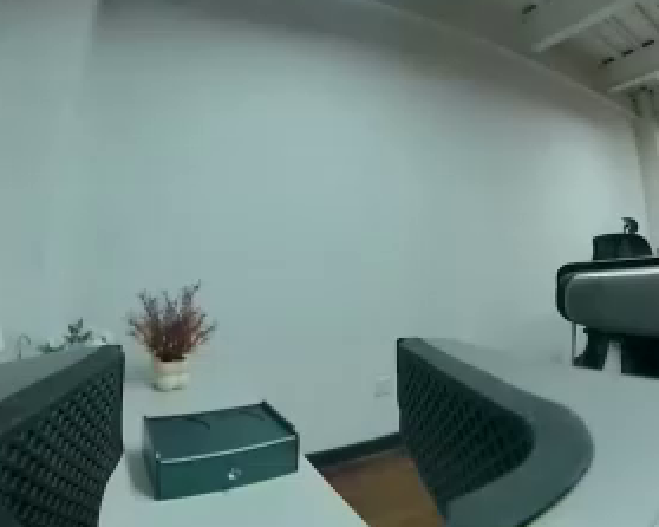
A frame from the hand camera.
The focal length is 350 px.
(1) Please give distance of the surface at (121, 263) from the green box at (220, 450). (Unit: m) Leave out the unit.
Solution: 1.06
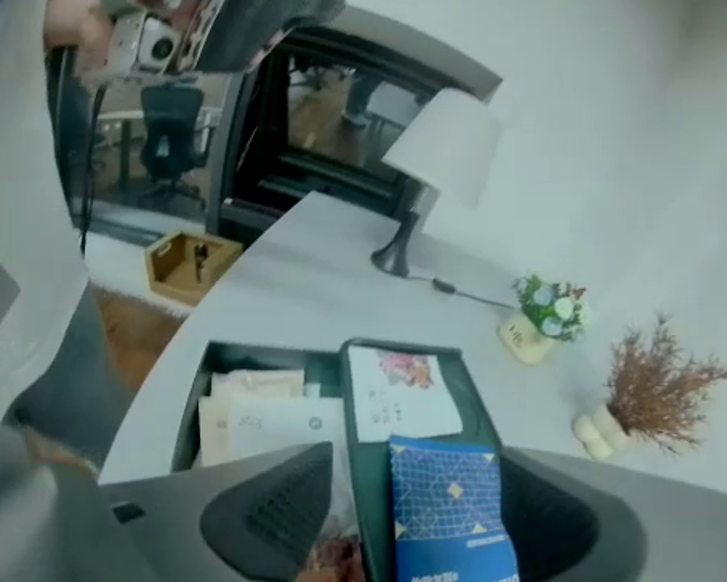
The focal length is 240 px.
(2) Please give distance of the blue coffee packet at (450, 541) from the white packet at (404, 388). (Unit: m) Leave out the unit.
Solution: 0.12
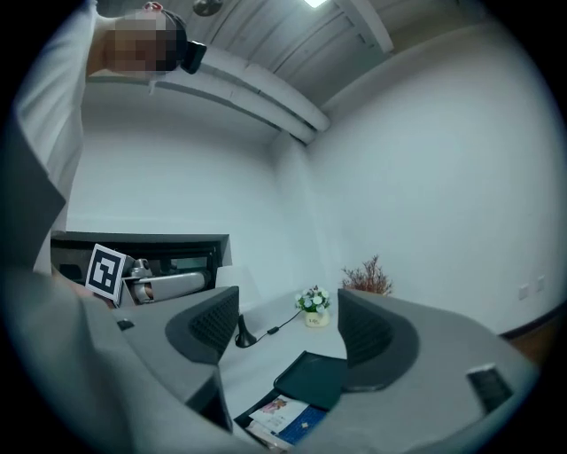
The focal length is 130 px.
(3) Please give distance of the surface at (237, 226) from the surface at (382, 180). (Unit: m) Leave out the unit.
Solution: 1.21
